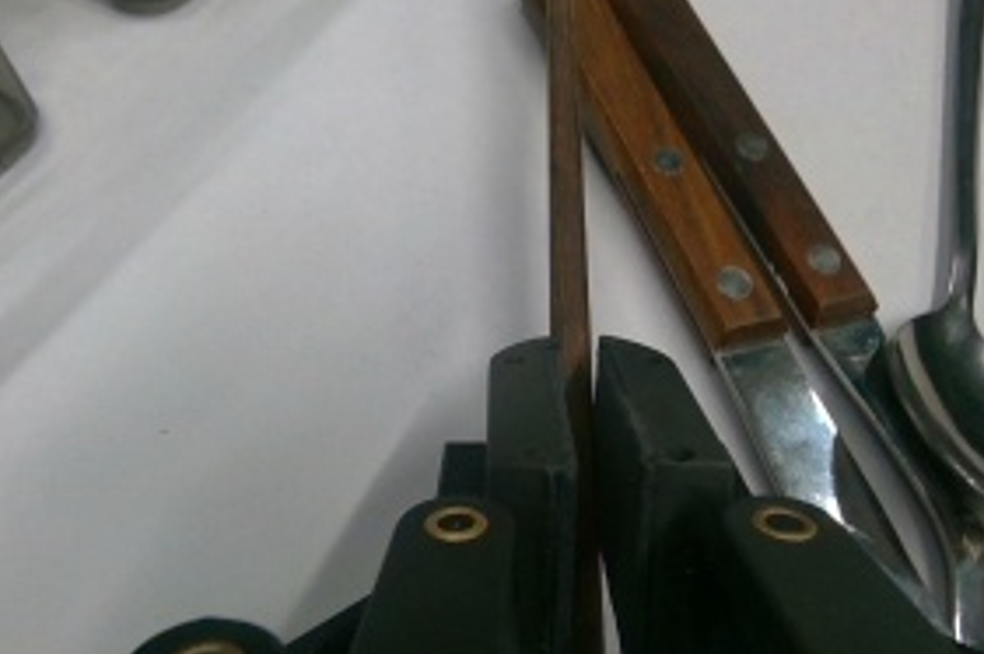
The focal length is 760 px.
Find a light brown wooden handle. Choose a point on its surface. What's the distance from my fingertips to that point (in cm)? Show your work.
Where the fingertips would meet: pixel (569, 403), depth ≈ 11.4 cm
Light brown wooden handle: pixel (642, 145), depth ≈ 13.9 cm
Ahead = object depth − fingertip depth = 13.9 − 11.4 = 2.5 cm
Right of the fingertips ≈ 1.6 cm
Down from the fingertips ≈ -4.6 cm
Straight-line distance = √(ahead² + right² + down²) = √(2.5² + 1.6² + (-4.6)²) = 5.5 cm
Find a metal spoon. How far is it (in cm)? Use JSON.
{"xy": [971, 407], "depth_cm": 11.2}
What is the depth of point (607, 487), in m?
0.087
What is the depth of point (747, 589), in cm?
6.0
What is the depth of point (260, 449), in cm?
11.7
